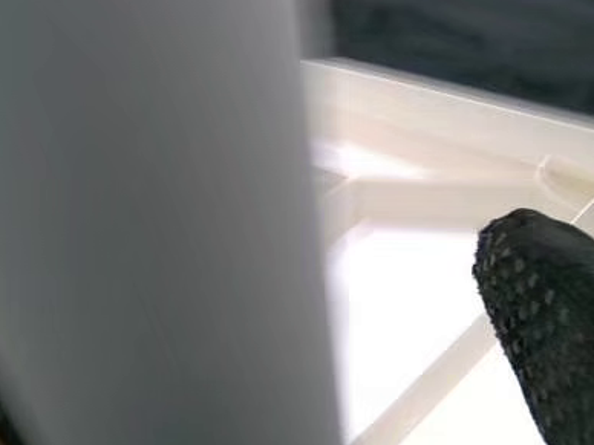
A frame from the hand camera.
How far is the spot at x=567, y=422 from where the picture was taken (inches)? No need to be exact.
That's 3 in.

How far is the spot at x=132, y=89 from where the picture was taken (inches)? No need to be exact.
That's 2 in.

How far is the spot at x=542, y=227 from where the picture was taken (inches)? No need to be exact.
That's 4 in.

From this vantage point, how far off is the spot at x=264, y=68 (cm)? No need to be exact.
6 cm or so.

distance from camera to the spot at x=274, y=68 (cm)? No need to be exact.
Somewhere near 6 cm.

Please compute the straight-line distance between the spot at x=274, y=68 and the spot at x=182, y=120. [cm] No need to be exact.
1 cm or so.

